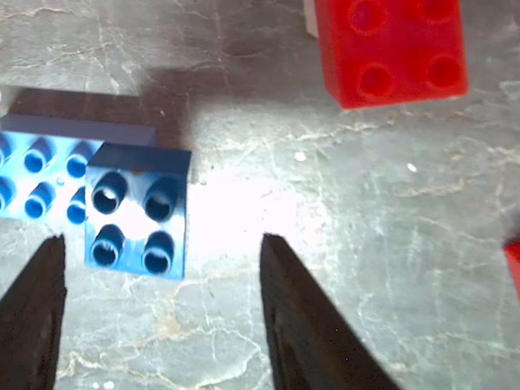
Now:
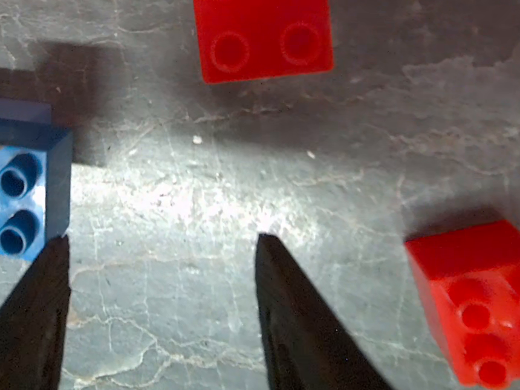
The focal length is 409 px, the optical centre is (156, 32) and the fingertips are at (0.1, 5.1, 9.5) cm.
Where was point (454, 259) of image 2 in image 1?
out of view
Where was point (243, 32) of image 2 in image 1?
[388, 63]
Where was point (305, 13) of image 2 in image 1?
[447, 45]
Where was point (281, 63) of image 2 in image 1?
[424, 90]
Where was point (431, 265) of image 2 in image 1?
out of view
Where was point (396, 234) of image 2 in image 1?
[495, 240]
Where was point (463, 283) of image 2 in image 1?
out of view
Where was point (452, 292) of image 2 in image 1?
out of view
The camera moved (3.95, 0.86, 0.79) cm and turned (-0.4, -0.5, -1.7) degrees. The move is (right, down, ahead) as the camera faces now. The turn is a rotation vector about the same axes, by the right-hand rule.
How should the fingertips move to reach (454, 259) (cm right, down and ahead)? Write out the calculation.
Match in image 1: out of view, so can't triangulate
Estimated depth ≈ 12.2 cm
Right of the camera ≈ 8.9 cm
Down from the camera ≈ 6.3 cm
From the fingertips = (right, down, depth) - fingertips = (8.9, 6.3, 12.2) - (0.1, 5.1, 9.5) = (8.8, 1.2, 2.7) cm
Between the fingers? no
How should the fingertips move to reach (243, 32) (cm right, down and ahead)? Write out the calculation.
Match in image 1: (388, 63)
Lens distortion: small
Corrected for the turn = (388, 63) rotated by (0.4, 0.5, 1.7) degrees = (392, 67)
Shift in x = 392 - 243 = 149 px
Pixels from centre = 392 - 156 = 236 px
Depth = (focal length * move right - pixels from centre * move ahead) / shift = (409 * 3.95 - 236 * 0.79) / 149 = (1615.55 - 186.44) / 149 = 1429.11 / 149 = 9.6 cm
Right of the camera = (x - centre x) * depth / focal length = (243 - 156) * 9.6 / 409 = 2.0 cm
Down from the camera = (y - centre y) * depth / focal length = (32 - 32) * 9.6 / 409 = 0.0 cm
From the fingertips = (right, down, depth) - fingertips = (2.0, 0.0, 9.6) - (0.1, 5.1, 9.5) = (1.9, -5.1, 0.1) cm
Between the fingers? no
